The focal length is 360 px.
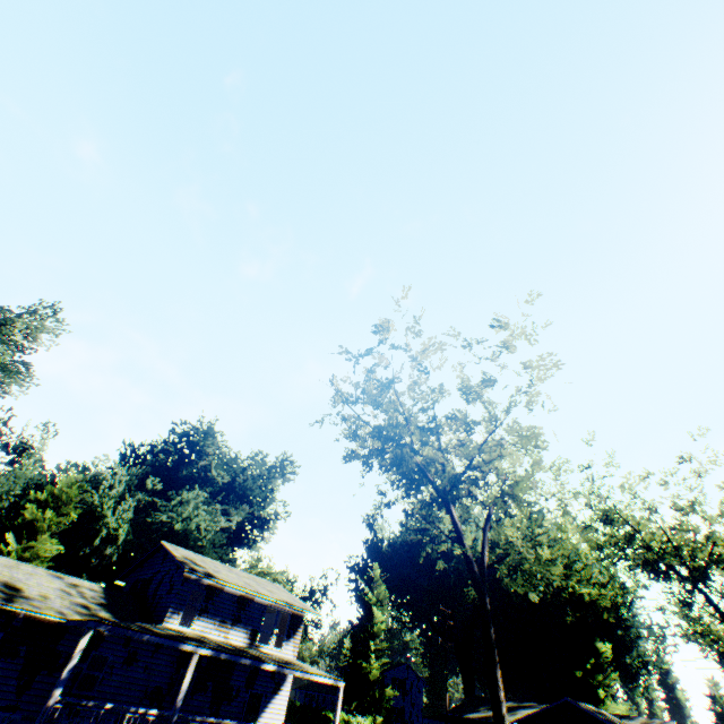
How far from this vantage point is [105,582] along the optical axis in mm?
40719

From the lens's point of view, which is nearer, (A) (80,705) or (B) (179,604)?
(A) (80,705)

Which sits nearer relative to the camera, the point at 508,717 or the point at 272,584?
the point at 272,584

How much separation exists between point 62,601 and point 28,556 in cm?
1510

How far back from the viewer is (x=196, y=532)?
119ft

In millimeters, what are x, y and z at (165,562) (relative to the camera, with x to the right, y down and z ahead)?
(-13860, 14179, 25562)

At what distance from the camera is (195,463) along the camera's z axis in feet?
161

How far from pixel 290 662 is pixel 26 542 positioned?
24152 mm

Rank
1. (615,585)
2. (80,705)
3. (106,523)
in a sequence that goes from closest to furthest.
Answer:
1. (80,705)
2. (106,523)
3. (615,585)

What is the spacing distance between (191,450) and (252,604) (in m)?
28.8

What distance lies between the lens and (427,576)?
63.5 meters

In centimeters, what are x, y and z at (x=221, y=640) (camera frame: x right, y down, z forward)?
(-860, 1703, 2211)

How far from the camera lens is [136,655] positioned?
19.6 meters

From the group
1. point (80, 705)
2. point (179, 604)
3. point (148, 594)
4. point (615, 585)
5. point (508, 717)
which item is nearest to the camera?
point (80, 705)

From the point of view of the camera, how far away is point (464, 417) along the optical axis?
813 inches

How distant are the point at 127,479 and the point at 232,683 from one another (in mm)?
25006

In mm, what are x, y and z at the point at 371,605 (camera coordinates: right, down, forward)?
(1294, 32809, 48719)

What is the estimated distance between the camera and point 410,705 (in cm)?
5916

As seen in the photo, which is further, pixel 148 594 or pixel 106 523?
pixel 106 523

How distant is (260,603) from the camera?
25406 millimetres

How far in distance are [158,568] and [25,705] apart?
31.6 ft

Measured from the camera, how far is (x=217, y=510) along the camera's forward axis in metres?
40.1

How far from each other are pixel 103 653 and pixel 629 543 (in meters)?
43.5
